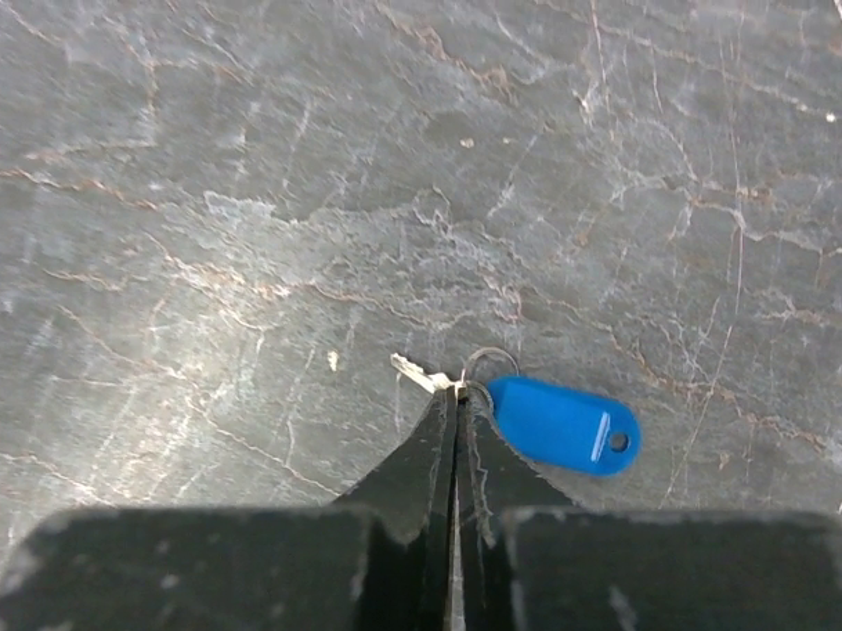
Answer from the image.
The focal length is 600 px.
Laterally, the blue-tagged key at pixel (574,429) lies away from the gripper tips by 3.1 cm right.
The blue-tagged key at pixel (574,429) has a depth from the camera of 16.0 cm.
